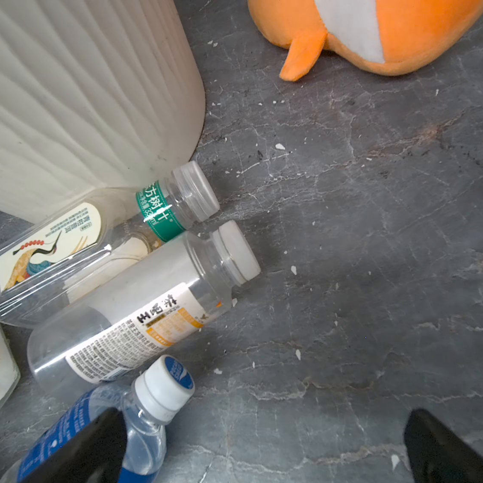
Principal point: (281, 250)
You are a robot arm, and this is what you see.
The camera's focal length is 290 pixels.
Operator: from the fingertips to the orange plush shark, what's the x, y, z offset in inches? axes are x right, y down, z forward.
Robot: (3.3, -7.3, 3.7)
